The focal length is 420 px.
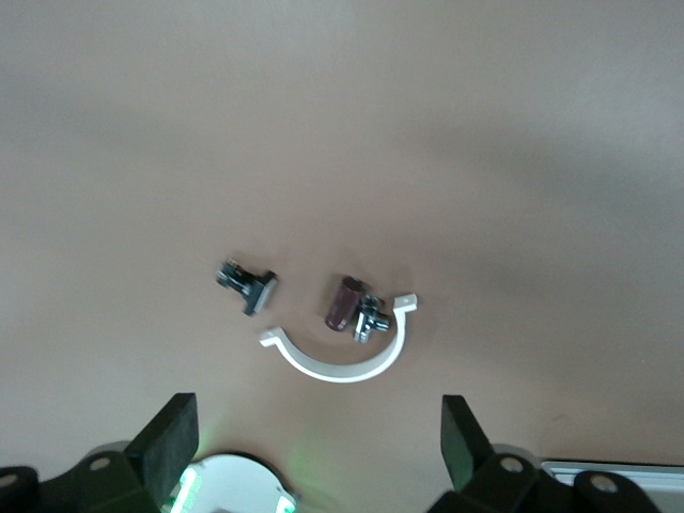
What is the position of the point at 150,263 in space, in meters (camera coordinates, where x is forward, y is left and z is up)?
(0.506, 0.240, -0.003)

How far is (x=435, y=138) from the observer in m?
0.41

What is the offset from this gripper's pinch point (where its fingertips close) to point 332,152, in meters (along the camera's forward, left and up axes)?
(0.262, 0.003, 0.174)

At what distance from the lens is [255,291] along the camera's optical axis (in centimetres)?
47.8

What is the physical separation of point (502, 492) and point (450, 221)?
1.221ft

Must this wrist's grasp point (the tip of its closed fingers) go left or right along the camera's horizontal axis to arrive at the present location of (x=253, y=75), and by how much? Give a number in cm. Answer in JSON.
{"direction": "left", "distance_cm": 7.9}

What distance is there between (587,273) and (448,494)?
0.44 meters

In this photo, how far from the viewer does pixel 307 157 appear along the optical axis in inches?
16.98

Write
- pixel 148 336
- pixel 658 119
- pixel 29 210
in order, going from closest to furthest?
pixel 658 119, pixel 29 210, pixel 148 336

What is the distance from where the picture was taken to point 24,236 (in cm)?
50.8

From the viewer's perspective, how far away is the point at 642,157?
398 millimetres

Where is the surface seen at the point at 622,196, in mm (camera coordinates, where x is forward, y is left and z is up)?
(416, -281, 66)

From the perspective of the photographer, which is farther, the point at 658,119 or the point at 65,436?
the point at 65,436

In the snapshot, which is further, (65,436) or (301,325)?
(65,436)

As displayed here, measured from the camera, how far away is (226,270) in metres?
0.49

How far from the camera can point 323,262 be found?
1.584 ft

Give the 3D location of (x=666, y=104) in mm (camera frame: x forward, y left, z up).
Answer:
(377, -294, 144)

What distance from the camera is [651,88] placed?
0.37 m

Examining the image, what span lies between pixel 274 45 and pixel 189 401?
13.80 inches

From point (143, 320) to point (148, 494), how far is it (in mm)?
509

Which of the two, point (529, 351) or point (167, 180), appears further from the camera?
point (529, 351)

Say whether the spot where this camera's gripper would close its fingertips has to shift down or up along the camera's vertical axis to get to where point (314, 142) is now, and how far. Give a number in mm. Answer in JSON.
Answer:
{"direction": "up", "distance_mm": 183}

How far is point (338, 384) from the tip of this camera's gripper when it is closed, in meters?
0.41

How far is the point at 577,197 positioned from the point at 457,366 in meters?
0.24

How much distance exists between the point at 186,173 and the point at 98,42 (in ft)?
0.48

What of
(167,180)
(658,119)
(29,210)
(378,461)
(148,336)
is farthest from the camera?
(378,461)

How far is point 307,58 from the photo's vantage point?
0.39 m
